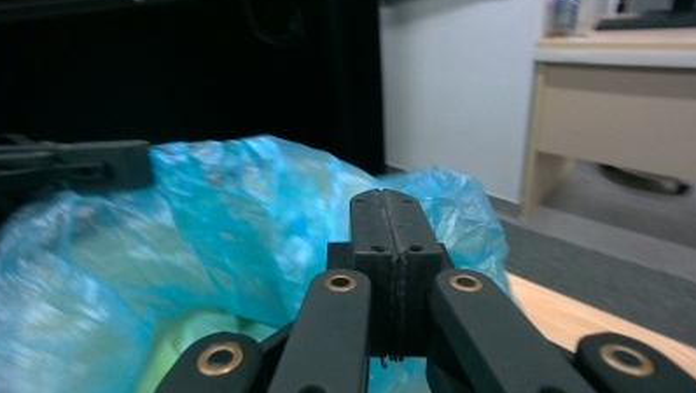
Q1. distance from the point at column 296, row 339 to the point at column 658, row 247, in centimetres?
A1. About 178.3cm, straight-line.

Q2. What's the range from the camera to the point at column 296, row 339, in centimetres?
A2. It's about 5.6cm away.

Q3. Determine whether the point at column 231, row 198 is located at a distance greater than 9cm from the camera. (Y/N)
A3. Y

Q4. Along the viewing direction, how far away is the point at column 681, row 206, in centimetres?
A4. Approximately 157.7cm.

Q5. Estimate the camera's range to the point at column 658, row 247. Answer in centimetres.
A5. Around 139.8cm.

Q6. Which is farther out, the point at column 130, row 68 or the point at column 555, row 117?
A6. Farther: the point at column 555, row 117

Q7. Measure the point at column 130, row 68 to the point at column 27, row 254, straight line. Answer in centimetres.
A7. It comes to 122.7cm.

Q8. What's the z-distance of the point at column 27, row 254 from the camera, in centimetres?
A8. The depth is 16.9cm.

